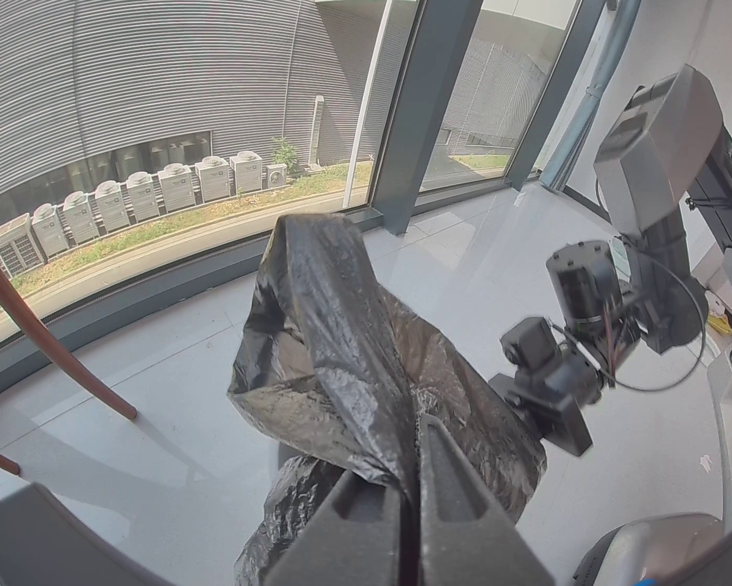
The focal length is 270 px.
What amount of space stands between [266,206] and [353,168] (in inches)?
13.04

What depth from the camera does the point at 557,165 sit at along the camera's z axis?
2037mm

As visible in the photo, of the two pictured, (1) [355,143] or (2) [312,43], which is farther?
(1) [355,143]

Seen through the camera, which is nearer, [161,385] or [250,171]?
[161,385]

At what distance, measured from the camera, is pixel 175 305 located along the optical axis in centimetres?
62.6

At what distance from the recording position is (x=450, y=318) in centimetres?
77.3

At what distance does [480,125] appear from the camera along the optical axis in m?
1.201

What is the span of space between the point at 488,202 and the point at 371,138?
101.4 cm

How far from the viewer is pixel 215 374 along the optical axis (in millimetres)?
539

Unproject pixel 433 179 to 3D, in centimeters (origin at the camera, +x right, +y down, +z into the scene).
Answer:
(32.6, -56.2, 125.0)

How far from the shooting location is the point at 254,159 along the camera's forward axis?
0.640m

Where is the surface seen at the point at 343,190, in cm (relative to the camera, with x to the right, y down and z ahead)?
(-8.5, -35.9, 92.6)

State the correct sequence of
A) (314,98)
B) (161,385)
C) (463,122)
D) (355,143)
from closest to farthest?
(161,385) < (314,98) < (355,143) < (463,122)

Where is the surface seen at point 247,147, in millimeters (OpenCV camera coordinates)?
(-304, -355, 606)

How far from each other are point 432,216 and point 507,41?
0.963 meters

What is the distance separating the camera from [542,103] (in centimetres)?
142.5

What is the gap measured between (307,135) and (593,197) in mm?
2921

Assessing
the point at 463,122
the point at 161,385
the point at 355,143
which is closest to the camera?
the point at 161,385

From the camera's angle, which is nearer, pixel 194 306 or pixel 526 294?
pixel 194 306

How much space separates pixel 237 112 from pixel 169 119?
0.510ft

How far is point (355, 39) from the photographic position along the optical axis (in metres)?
0.559

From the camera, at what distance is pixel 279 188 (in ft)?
2.462

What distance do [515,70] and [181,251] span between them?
1.715 meters
